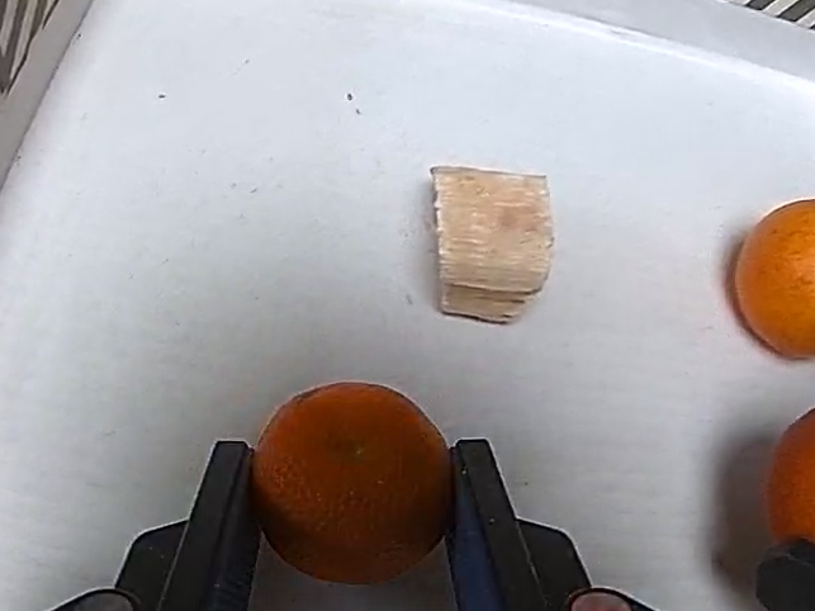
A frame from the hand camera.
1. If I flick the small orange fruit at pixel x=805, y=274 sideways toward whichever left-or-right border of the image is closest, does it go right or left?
Right
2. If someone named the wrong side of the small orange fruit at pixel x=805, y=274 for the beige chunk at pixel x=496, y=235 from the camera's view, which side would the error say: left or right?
Right
